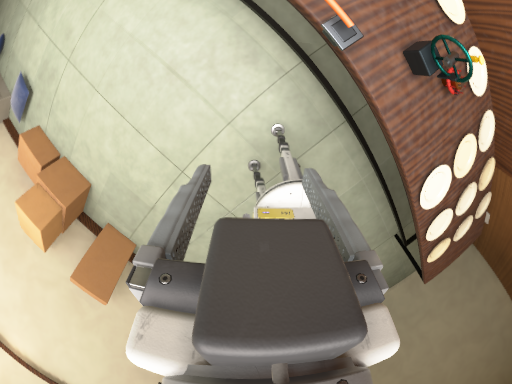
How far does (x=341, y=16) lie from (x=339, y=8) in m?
0.023

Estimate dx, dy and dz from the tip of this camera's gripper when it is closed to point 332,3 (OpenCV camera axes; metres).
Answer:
(0.184, -0.441, 0.114)

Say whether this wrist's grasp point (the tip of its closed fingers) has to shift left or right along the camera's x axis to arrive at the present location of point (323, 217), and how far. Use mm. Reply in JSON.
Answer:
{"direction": "right", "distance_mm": 42}

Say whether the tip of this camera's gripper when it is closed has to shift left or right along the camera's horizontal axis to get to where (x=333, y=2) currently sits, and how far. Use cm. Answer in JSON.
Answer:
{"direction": "right", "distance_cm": 18.6}

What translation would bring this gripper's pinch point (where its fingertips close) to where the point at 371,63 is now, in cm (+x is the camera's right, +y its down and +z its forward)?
(37.3, -40.1, 28.3)

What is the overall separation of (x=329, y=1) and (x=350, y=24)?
7.8 cm

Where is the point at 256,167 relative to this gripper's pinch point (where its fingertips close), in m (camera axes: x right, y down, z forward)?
(0.002, -0.165, 1.252)

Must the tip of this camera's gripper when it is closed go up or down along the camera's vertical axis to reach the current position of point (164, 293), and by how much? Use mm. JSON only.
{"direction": "down", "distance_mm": 47}

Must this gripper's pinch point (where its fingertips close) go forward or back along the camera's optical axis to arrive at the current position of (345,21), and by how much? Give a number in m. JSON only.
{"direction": "forward", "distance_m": 0.140}

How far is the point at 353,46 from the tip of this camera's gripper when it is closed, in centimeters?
59.1

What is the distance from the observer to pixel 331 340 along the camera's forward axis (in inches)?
0.92

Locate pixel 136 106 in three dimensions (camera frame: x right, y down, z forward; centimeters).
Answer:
(-92.2, -66.0, 119.5)

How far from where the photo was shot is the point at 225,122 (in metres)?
1.306

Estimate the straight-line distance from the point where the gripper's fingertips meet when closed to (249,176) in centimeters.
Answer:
137.0

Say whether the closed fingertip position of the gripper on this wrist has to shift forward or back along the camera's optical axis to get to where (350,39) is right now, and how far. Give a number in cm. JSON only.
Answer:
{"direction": "forward", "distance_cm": 20.1}

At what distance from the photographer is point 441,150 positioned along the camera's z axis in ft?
1.942

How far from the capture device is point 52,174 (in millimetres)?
1131

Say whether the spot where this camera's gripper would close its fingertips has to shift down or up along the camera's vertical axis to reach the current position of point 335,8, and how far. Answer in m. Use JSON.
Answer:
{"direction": "up", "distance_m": 0.431}

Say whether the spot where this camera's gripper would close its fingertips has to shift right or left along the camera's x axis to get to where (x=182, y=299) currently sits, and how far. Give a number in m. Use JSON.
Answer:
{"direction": "left", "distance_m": 0.023}
